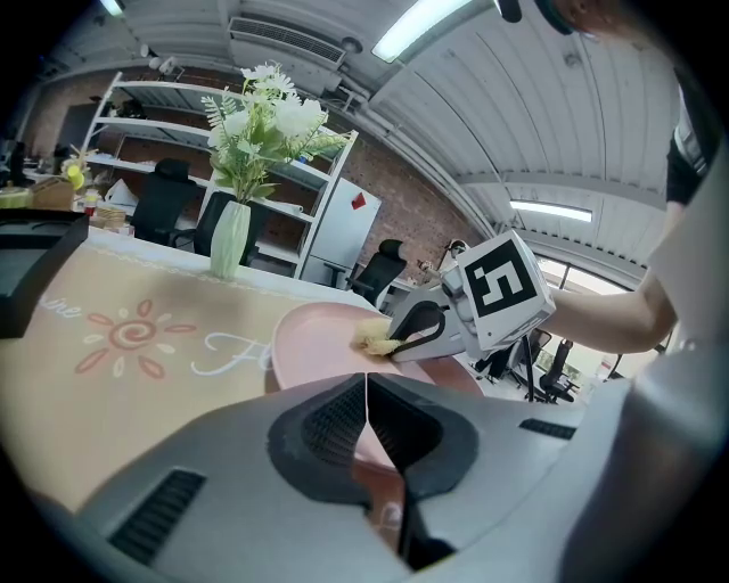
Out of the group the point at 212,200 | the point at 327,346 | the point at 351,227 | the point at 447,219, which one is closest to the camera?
the point at 327,346

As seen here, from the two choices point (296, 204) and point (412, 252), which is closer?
point (296, 204)

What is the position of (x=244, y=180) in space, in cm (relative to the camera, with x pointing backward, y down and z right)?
(-20.1, -16.2, -17.8)

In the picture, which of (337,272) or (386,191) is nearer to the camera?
(337,272)

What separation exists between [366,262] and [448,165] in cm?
222.7

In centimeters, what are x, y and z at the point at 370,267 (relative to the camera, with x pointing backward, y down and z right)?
(-175.1, -22.4, 6.8)

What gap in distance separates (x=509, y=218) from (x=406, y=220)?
238.1 centimetres

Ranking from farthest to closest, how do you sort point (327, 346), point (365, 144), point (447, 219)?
point (447, 219)
point (365, 144)
point (327, 346)

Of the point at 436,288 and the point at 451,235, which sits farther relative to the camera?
the point at 451,235

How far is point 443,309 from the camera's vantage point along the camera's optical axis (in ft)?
0.630

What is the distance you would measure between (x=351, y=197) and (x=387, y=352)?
1.736 m

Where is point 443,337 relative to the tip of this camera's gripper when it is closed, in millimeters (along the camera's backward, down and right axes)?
(-70, 2, 81)

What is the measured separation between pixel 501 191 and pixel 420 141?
159.1cm

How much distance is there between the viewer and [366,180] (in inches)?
86.62

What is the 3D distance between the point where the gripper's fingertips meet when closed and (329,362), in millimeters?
83

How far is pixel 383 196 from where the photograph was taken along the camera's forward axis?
238.8 cm

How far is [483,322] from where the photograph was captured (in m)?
0.126

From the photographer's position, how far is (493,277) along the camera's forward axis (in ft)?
0.407

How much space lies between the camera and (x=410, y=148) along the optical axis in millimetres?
1987

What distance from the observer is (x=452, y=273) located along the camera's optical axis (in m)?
0.163

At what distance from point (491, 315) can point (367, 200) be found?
6.055ft

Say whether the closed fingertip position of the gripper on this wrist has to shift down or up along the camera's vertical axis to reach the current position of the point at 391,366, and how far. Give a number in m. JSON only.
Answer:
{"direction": "down", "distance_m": 0.050}

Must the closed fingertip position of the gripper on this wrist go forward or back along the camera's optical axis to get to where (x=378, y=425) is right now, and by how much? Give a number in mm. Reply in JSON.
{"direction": "back", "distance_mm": 18}

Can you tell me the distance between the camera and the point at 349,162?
201.1 cm

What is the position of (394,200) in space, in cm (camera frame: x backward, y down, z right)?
(-248.6, -136.7, 47.4)

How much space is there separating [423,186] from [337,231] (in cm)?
194.6

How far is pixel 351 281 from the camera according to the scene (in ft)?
4.295
